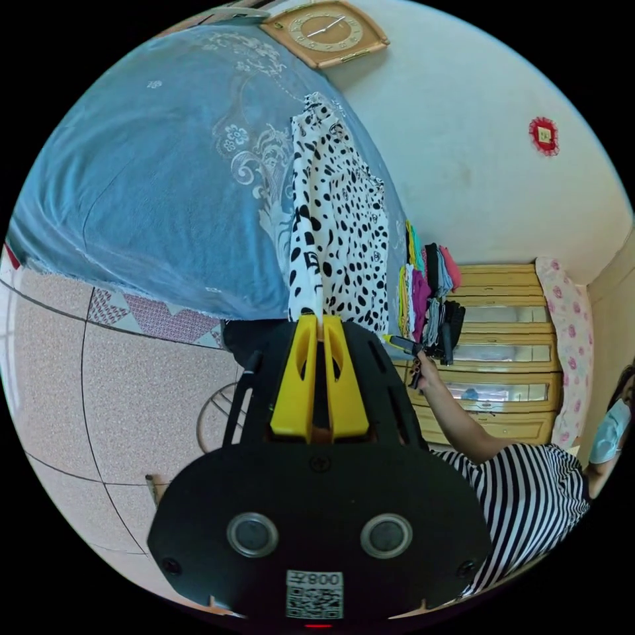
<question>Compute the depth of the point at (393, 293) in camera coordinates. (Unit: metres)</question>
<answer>0.957 m.</answer>
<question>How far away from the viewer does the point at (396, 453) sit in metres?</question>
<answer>0.048 m.</answer>
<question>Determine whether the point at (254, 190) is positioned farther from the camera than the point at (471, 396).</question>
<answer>No.</answer>
